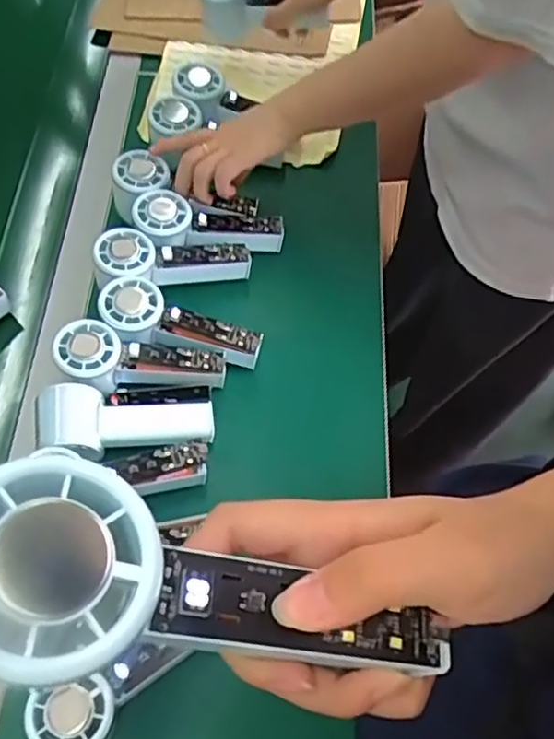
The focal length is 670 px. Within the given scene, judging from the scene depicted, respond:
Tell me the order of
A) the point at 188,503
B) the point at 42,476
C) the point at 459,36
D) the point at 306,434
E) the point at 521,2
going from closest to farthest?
the point at 42,476 < the point at 521,2 < the point at 459,36 < the point at 188,503 < the point at 306,434

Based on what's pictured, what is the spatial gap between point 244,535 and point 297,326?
1.441 ft

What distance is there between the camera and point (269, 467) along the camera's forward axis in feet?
2.017

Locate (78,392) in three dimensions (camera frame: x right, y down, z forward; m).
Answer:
(-0.165, 0.020, 0.550)

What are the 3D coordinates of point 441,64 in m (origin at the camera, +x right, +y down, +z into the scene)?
(0.121, -0.225, 0.509)

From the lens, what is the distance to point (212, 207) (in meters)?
0.668

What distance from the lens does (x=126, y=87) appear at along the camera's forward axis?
813 mm

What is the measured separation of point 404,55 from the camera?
53.1 centimetres

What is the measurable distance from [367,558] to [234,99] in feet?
2.127

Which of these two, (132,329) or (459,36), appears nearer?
(459,36)

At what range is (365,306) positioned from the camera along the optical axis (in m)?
0.672

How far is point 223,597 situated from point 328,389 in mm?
449

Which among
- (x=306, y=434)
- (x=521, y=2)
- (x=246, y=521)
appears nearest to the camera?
(x=246, y=521)

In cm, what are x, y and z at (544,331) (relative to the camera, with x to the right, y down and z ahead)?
(29.4, -4.1, 75.0)

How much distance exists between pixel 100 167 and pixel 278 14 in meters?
0.280

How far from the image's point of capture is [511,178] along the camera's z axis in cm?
61.2

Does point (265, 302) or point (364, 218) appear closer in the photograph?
point (265, 302)

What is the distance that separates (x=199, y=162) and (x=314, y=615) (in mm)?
515

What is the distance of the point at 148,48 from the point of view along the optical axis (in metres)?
0.842

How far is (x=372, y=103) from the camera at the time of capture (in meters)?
0.586

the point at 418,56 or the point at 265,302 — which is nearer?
the point at 418,56

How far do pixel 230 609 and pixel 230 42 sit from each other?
75.8 cm

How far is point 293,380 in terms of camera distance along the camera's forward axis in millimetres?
626
